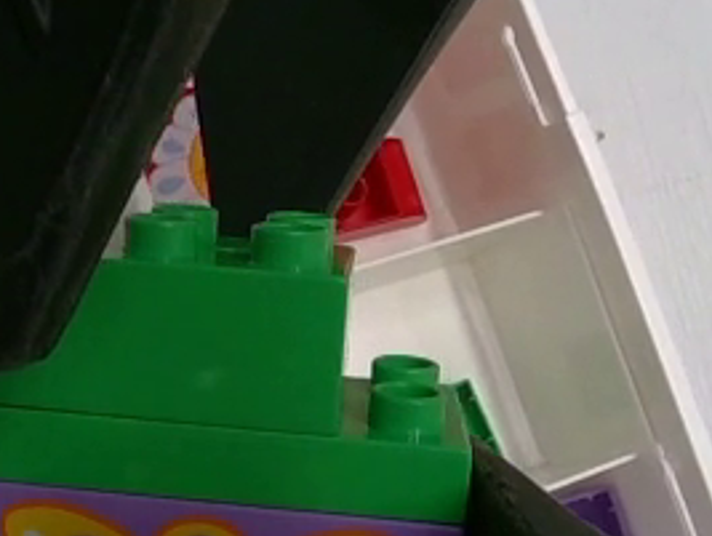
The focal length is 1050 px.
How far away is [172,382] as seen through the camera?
0.120m

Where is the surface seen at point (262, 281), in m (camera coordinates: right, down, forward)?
(-0.011, 0.002, 0.119)

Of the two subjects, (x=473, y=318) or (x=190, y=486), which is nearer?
(x=190, y=486)

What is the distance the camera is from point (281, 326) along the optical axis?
0.119 meters

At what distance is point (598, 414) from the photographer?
0.364 metres

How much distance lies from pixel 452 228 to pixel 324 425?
0.988 ft

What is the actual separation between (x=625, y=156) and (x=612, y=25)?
0.059 m

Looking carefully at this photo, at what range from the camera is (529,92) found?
0.355m

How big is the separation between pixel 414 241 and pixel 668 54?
0.153m

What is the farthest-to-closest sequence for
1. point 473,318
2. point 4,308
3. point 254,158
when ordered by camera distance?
point 473,318
point 254,158
point 4,308

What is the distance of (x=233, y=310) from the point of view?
0.390 ft

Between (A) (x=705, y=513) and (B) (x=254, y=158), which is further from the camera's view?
(A) (x=705, y=513)

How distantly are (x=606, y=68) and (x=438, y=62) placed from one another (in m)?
0.098

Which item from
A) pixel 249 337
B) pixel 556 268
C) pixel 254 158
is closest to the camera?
pixel 249 337

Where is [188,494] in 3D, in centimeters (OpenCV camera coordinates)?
(-2.0, 2.7, 12.1)

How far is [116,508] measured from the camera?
12.2cm

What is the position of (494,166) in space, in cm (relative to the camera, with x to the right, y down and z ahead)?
(4.9, -3.5, 38.3)

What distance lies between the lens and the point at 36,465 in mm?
121

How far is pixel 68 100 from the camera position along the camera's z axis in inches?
3.51

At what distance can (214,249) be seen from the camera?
128 millimetres

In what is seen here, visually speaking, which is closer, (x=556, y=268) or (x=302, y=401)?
(x=302, y=401)

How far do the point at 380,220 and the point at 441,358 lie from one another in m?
0.058

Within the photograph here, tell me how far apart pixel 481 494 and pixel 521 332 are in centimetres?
27.5
